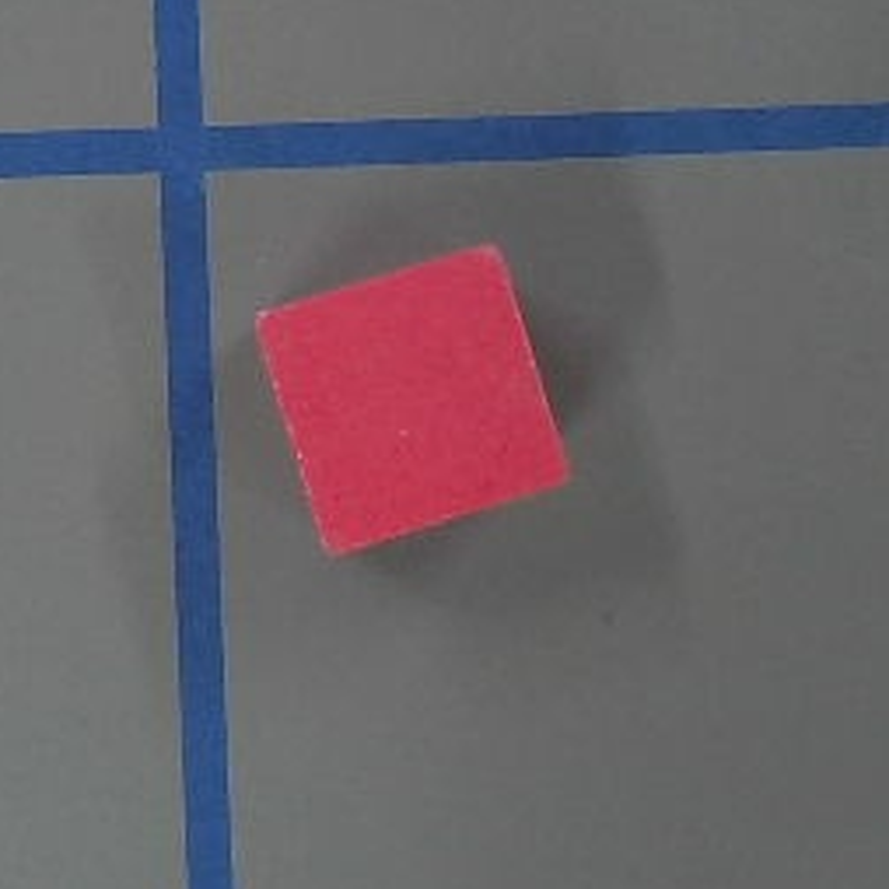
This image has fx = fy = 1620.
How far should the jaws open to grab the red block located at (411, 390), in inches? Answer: About 1.9 inches
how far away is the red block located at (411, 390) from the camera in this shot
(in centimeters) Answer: About 30.9 centimeters
